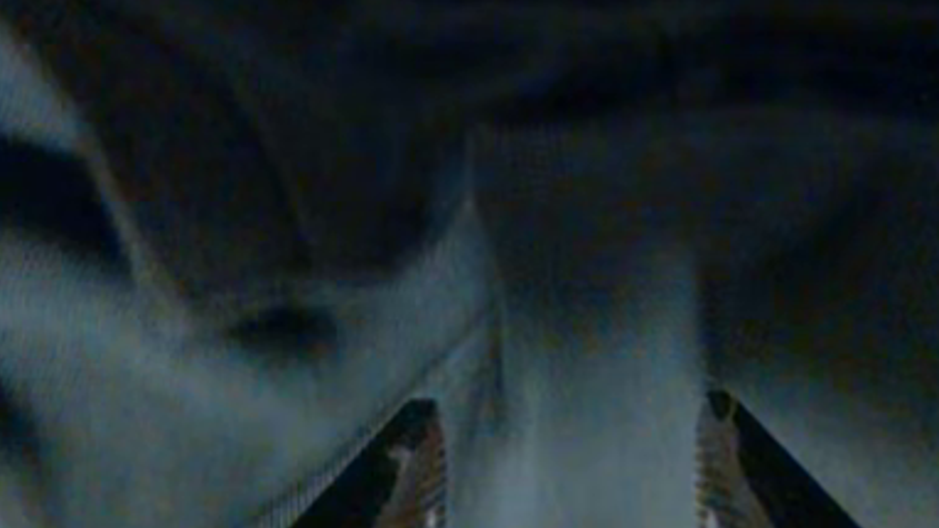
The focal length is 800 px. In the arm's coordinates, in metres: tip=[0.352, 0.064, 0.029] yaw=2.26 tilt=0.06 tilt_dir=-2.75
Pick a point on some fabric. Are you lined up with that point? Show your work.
Fabric: pixel (549, 146)
Where the gripper would land: (562, 349)
Error right in the picture ~ -0.002 m
Error up in the picture ~ 0.029 m
Picture right, in the arm's axes = (cos(yaw), sin(yaw)) = (cos(2.26), sin(2.26)) = (-0.636, 0.772)
Picture up, in the arm's axes = (-sin(yaw), cos(yaw)) = (-0.772, -0.636)
Move = error right * picture right + error up * picture up = -0.002 * (-0.636, 0.772) + 0.029 * (-0.772, -0.636) = (-0.021, -0.020) m
Goal = tip + move = (0.352, 0.064) + (-0.021, -0.020) = (0.331, 0.044) m
Length of the move = sqrt((-0.021)**2 + (-0.020)**2) = 0.029 m
Lined up (within 0.02 m)? 0.029 >= 0.02, so no
